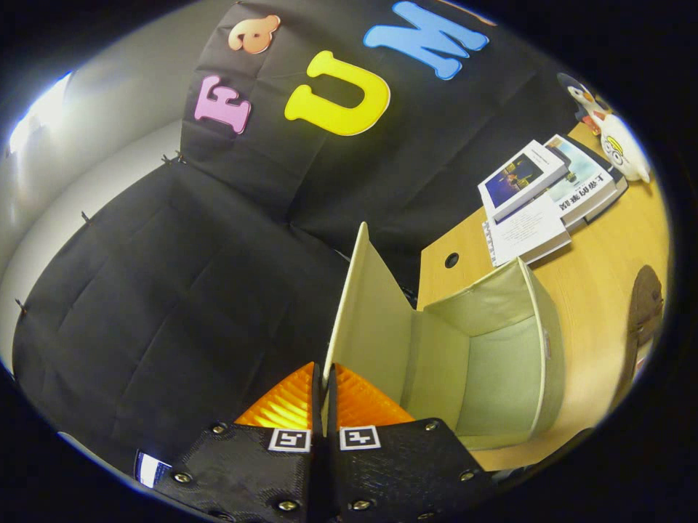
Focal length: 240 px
The range from the camera to pixel (204,250) is 81.3 cm.
The camera is separated from pixel (215,310) by 72.5 cm.
Between pixel (189,152) and pixel (491,410), the greater distance from the camera belongs to pixel (189,152).
Along the camera's viewing axis, pixel (296,353) is 78.6 cm out.
In camera coordinates, pixel (221,384) has a depth of 60.2 cm.
Pixel (206,253) sits 81.0 cm from the camera.
From pixel (206,253) to pixel (491,410) it is 101.5 cm.
